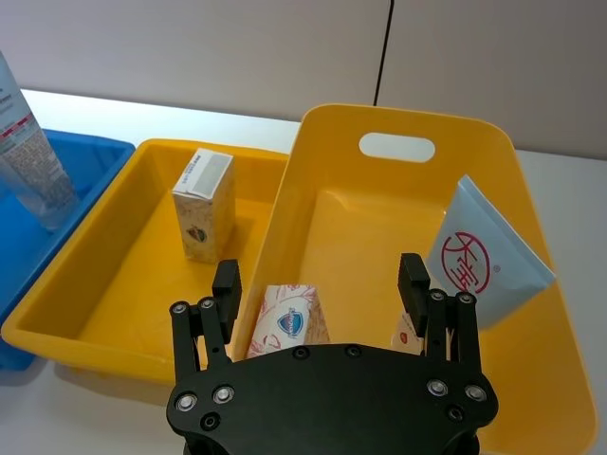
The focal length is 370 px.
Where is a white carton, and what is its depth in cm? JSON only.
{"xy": [203, 191], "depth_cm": 31.5}
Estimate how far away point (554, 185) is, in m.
0.498
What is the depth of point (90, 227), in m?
0.330
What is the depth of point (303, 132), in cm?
36.3
